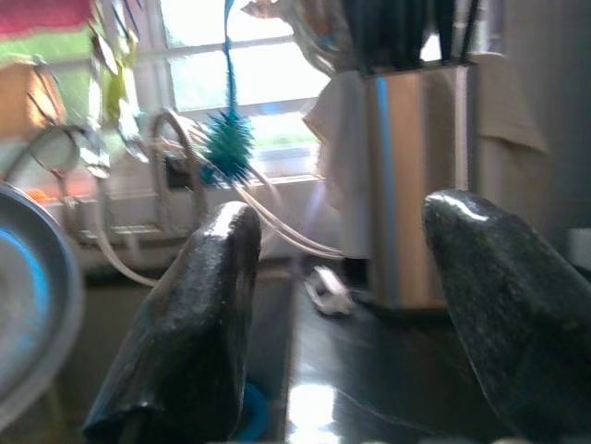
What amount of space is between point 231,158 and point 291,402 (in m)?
0.265

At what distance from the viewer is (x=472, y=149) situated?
329 mm

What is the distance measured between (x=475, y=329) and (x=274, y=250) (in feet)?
1.709

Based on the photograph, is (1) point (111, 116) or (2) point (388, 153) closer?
(2) point (388, 153)

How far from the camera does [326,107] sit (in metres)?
0.449

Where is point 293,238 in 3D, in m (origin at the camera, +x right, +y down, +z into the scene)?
(-0.001, 0.032, 0.523)

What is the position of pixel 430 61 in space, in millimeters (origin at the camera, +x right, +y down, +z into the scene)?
(136, -152, 363)

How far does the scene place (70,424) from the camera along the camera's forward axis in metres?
0.577

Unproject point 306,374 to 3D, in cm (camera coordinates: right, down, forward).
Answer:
(1.0, 12.1, 27.9)

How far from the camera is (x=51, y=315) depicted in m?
0.272

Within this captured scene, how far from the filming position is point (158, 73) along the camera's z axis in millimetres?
653

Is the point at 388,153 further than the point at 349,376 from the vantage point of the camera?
Yes

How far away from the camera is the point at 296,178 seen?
0.593 m

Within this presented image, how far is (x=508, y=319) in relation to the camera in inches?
2.43

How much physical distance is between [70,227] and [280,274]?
36.2cm

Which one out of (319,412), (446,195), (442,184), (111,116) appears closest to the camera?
(446,195)

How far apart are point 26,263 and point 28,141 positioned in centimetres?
43.6

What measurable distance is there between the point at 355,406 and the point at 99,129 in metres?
0.510

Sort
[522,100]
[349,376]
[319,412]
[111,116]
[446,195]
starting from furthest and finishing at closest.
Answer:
1. [111,116]
2. [522,100]
3. [349,376]
4. [319,412]
5. [446,195]

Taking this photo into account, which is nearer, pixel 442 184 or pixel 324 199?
pixel 442 184

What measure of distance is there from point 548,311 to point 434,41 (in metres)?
0.364

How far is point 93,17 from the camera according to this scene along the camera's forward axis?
22.50 inches

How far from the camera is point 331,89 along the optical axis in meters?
0.442
